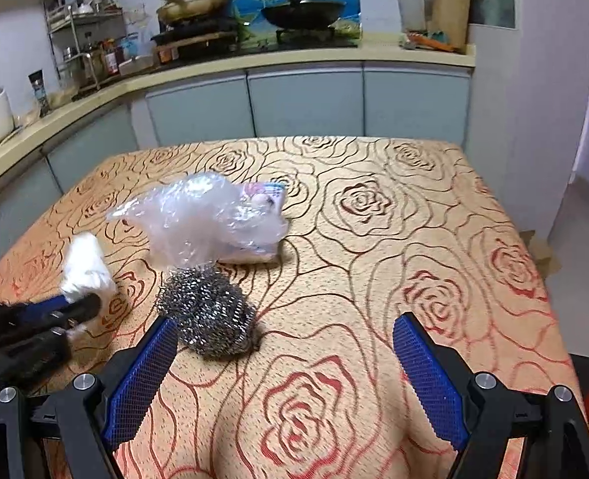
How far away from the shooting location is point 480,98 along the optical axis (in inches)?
30.59

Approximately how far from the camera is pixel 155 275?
0.254m

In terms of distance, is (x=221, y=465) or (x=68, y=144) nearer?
(x=221, y=465)

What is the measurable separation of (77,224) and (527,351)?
1.643 ft

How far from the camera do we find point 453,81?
80.9cm

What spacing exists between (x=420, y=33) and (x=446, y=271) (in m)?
1.324

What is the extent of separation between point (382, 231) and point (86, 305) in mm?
250

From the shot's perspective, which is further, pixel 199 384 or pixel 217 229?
pixel 217 229

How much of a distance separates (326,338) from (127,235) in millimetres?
247

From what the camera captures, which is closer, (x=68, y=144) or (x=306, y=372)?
(x=306, y=372)

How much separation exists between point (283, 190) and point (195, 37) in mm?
941

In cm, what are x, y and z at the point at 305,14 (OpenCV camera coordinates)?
(4.3, -76.3, 84.3)

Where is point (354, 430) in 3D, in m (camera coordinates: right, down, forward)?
(0.034, 0.105, 0.144)

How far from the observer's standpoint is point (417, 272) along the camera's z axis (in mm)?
231

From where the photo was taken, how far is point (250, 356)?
0.618 ft

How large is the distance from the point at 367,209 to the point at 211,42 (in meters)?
1.007

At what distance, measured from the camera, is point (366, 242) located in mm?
265

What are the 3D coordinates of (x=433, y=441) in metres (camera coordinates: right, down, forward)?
(0.078, 0.112, 0.130)

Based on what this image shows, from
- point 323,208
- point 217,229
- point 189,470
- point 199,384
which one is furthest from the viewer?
point 323,208

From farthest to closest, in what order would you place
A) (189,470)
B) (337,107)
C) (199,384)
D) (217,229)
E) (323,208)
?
(337,107) → (323,208) → (217,229) → (199,384) → (189,470)

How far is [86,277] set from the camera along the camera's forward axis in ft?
0.597

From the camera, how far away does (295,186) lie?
351 mm

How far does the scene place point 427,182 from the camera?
0.336 metres
